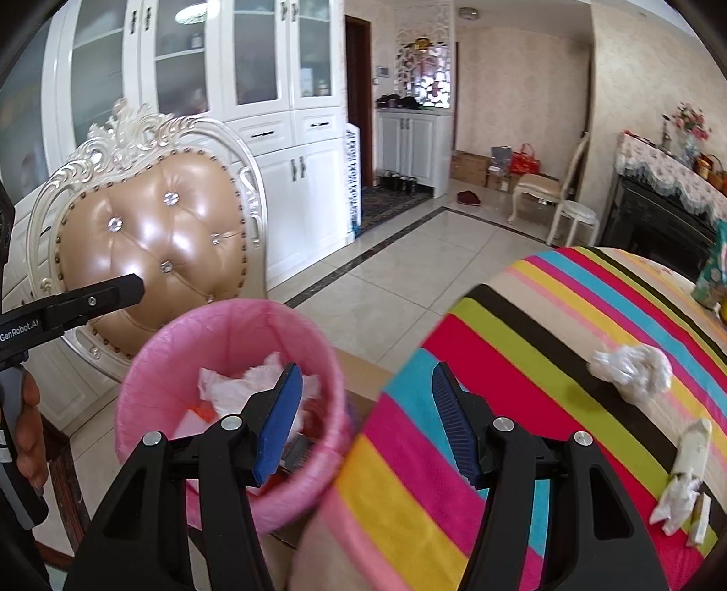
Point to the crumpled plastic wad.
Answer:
(632, 368)

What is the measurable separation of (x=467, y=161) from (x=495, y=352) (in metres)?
3.854

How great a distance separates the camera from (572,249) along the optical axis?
0.484 metres

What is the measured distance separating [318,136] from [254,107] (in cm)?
46.0

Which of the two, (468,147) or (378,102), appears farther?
(468,147)

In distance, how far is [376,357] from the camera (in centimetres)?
126.1

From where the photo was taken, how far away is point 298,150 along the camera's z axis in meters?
1.387

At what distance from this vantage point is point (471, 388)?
10.03 inches

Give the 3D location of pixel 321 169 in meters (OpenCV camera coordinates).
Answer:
(-0.256, -0.763, 1.581)

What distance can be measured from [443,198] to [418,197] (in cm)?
30.6

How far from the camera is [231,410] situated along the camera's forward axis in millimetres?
246

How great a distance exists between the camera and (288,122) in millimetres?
1252

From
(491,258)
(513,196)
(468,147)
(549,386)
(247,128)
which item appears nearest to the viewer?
(549,386)

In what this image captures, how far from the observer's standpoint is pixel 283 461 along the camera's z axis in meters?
0.217

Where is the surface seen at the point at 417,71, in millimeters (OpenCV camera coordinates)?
(600, -2558, 2440)

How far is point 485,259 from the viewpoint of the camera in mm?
1909

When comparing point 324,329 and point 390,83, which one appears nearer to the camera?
point 324,329

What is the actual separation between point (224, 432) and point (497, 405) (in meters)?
0.248
